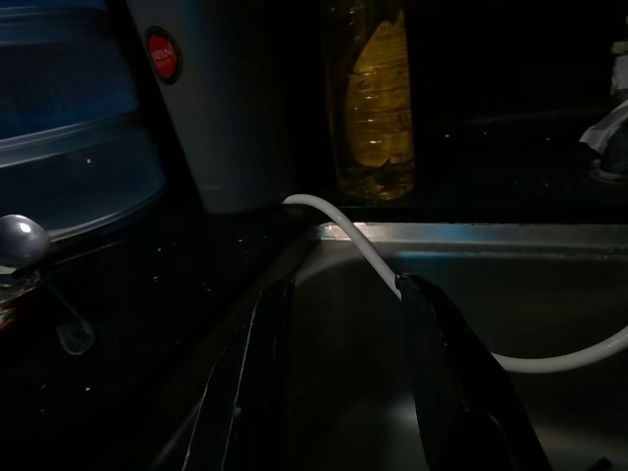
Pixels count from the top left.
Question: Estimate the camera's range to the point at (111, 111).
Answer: 45.4 centimeters, roughly.

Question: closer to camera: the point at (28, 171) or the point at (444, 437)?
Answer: That's the point at (444, 437).

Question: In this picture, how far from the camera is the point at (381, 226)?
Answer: 37.7 centimeters, roughly.

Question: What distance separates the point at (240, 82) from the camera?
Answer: The depth is 36.8 centimeters.

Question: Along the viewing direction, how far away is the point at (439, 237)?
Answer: Roughly 35.5 centimeters from the viewpoint.

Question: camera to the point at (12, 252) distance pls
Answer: Somewhere near 33.3 centimeters.

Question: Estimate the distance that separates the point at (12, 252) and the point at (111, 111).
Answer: The distance is about 19.7 centimeters.

